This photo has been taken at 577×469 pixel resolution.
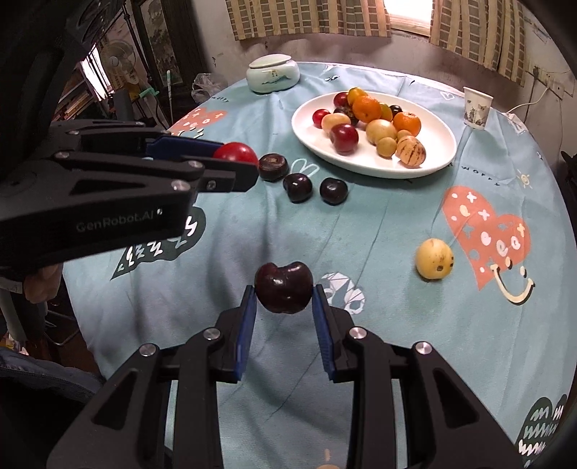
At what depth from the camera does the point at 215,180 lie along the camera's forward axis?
100 mm

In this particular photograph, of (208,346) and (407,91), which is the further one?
(407,91)

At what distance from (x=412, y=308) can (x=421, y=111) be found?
1.115 feet

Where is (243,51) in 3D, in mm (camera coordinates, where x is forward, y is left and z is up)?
(1052, 273, 1199)

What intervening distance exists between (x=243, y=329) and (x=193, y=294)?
0.14 meters

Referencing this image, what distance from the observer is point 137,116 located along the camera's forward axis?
2272 millimetres

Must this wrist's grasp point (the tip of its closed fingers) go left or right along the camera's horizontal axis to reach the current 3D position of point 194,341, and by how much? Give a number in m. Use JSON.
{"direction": "left", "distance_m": 0.035}

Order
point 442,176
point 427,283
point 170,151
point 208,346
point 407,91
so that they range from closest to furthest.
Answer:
point 208,346 < point 170,151 < point 427,283 < point 442,176 < point 407,91

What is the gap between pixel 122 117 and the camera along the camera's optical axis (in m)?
1.39

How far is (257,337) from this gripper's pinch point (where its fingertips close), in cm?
7.2

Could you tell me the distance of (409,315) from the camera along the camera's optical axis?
163 mm

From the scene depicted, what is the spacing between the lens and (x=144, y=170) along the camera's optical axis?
6.6 cm

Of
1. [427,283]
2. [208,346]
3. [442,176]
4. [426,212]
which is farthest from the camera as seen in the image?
[442,176]

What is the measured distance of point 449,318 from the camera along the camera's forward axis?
152 mm

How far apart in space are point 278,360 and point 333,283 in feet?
0.27

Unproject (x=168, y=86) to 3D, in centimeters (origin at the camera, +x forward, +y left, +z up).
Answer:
(124.0, 90.2, 114.6)

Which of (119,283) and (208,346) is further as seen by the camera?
(119,283)

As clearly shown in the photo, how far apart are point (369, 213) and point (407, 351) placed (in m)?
0.18

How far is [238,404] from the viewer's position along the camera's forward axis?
0.464 ft

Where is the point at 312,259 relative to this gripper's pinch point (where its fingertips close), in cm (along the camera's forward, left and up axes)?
(8.2, -2.5, 1.3)

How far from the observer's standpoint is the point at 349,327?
0.282 feet

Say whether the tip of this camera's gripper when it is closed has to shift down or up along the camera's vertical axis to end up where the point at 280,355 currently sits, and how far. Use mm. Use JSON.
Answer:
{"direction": "down", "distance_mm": 62}

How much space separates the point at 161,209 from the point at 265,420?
17.3 centimetres

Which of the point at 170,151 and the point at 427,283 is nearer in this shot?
the point at 170,151

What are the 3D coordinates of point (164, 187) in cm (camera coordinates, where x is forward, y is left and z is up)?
(6.0, 3.7, 1.5)

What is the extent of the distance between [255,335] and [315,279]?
0.244 feet

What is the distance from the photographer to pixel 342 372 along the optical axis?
0.06 meters
